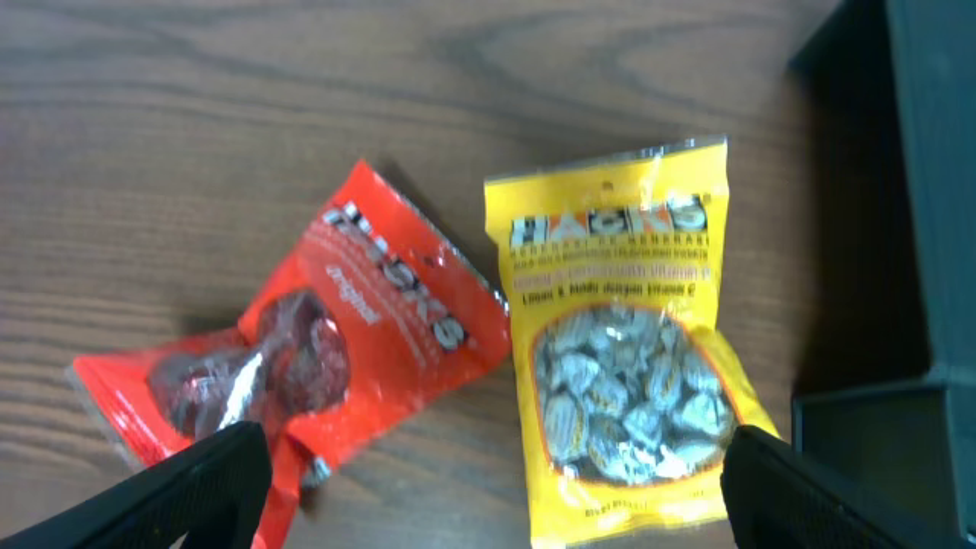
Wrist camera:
**If the gripper was sweeping rightward in the camera view to line up with the red snack packet at 371,328 and stopped now, which describes its error, stopped short or overshot?**
Overshot

**Cutting a strip off one side of this photo to lose the red snack packet at 371,328 but keep the yellow snack packet at 604,226, which side should I cut, left or right?**
Left

